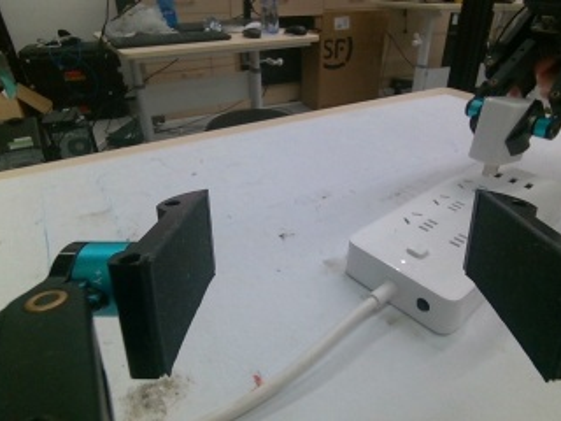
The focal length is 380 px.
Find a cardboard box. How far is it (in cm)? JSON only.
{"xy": [340, 62], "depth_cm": 264.8}
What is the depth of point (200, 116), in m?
2.541
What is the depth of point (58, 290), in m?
0.066
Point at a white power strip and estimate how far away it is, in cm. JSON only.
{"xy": [405, 249], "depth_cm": 26.0}
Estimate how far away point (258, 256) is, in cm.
30.1
